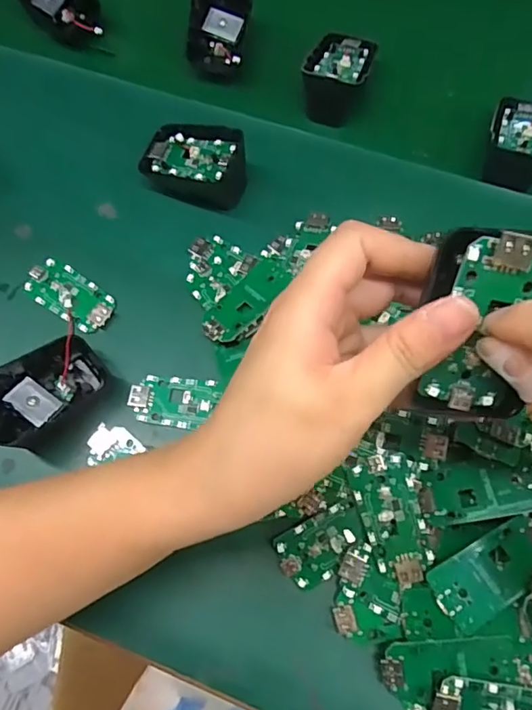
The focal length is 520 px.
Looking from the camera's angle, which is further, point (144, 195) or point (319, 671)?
point (144, 195)

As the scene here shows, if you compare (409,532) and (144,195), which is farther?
(144,195)

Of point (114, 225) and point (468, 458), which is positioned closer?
point (468, 458)

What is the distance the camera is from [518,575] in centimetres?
25.5

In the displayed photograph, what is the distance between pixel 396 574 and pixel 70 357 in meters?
0.217

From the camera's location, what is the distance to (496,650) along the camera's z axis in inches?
9.83

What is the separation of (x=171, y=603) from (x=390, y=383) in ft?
0.597

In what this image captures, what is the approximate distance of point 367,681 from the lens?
0.876 feet

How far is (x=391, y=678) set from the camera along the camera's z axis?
0.259 m

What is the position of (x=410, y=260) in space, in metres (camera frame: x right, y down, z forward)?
(0.055, -0.036, 0.199)

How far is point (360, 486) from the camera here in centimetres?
27.8

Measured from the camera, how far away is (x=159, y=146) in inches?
14.11

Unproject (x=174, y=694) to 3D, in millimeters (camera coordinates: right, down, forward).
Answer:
(-75, 281, 434)

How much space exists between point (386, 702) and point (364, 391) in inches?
7.34

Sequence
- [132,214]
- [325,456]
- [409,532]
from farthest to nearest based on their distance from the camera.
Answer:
[132,214], [409,532], [325,456]

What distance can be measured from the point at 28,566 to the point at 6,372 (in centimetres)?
13.5

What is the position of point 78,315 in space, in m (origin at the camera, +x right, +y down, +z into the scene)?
(-0.121, -0.025, 0.336)

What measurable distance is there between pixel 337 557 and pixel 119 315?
7.93 inches

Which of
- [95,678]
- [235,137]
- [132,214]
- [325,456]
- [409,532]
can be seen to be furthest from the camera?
[95,678]

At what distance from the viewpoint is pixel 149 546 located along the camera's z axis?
0.631 ft

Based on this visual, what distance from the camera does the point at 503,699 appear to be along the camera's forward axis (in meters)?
0.245

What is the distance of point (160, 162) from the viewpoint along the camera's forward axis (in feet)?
1.159

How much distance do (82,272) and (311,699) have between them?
0.940 ft
